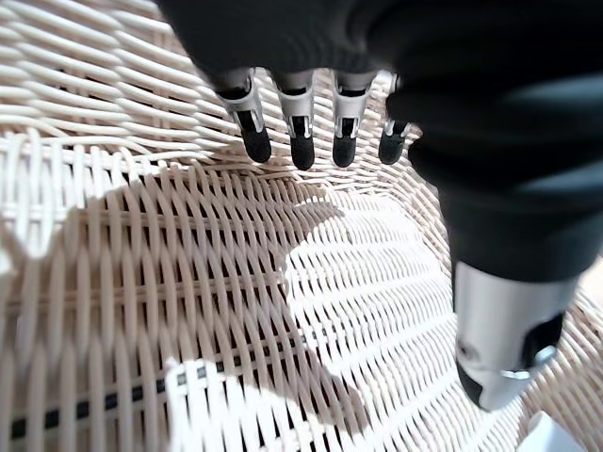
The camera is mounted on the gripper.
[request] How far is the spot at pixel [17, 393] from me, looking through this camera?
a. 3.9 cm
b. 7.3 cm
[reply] b
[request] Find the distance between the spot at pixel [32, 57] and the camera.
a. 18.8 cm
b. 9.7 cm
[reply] b
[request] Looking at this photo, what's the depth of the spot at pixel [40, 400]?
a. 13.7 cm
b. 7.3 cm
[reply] b
